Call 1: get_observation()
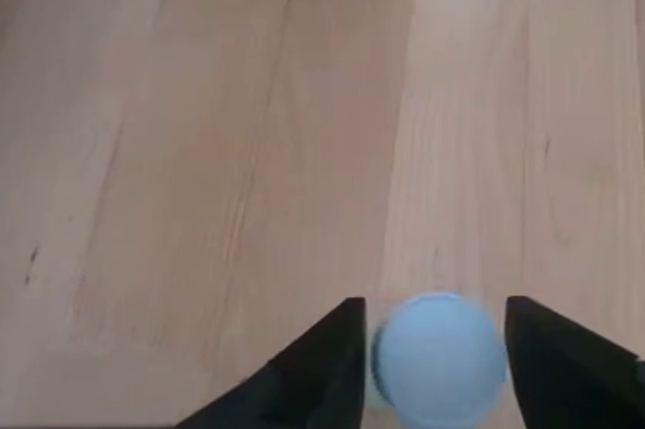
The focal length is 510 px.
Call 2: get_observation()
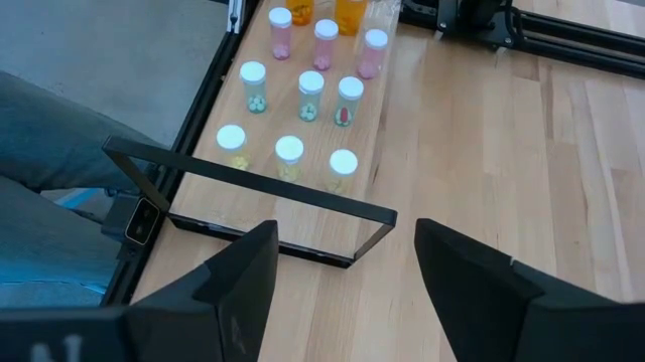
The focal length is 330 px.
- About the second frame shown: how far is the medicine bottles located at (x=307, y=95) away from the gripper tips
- The gap is 270mm.
